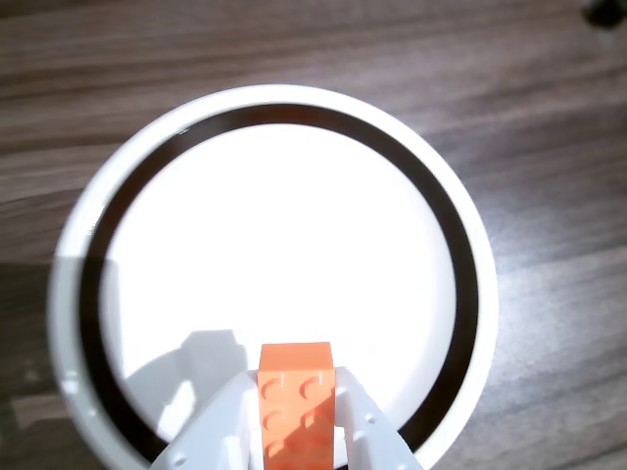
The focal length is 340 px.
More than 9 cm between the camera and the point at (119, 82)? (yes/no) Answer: yes
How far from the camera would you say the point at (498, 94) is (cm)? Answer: 19.5 cm
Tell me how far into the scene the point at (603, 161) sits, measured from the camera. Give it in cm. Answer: 18.7 cm
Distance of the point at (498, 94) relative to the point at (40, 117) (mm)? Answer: 252 mm
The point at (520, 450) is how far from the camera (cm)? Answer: 14.7 cm
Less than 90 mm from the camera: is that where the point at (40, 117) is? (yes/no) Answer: no
